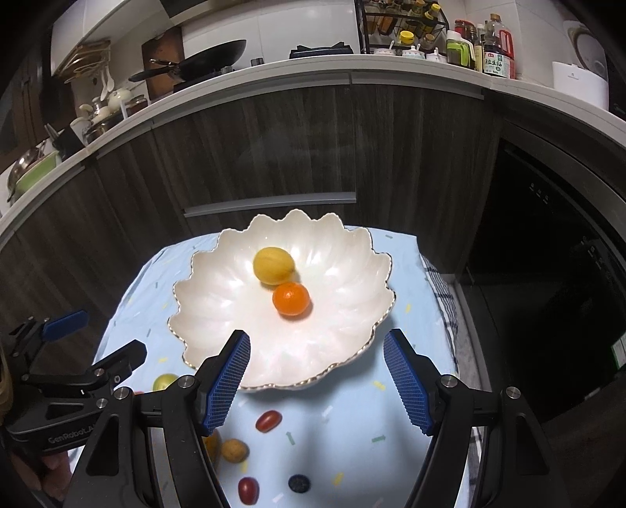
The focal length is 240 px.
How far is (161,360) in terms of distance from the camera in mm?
277

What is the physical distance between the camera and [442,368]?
0.754 feet

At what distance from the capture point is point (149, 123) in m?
0.50

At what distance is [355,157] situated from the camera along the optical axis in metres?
0.58

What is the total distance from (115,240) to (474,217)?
1367 mm

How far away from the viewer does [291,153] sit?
0.59m

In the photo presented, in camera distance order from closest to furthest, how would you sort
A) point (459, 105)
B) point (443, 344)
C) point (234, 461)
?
point (234, 461) < point (443, 344) < point (459, 105)

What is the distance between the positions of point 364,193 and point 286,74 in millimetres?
392

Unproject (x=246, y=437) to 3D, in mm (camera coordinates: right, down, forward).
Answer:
(-75, 183, 207)

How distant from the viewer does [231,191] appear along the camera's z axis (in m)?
0.68

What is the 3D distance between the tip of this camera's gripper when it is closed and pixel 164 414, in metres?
0.09

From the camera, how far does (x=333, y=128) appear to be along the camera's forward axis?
1.741 feet

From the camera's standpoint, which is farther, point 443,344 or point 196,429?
point 443,344

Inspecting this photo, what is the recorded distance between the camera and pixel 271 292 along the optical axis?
1.137ft

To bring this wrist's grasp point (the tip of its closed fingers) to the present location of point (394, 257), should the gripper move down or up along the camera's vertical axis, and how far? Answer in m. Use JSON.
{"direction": "up", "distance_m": 0.055}

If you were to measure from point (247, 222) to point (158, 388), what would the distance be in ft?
2.03

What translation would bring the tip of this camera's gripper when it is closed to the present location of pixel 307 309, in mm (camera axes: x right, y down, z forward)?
(-13, 18, 190)

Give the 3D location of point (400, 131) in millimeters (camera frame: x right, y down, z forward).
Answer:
(213, -351, 513)

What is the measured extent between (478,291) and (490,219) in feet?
0.81

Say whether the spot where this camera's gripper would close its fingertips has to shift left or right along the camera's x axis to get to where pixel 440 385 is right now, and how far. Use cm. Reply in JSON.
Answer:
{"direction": "right", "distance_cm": 4.2}

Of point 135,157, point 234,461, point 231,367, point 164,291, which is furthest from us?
point 135,157

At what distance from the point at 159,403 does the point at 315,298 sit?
0.904 feet

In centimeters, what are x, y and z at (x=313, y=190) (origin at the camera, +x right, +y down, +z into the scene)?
(-0.8, -22.5, 66.5)

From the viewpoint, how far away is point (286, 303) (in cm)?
29.1

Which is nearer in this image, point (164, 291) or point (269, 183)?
point (164, 291)

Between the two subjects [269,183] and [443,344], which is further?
[269,183]

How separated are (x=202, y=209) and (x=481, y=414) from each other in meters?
0.84
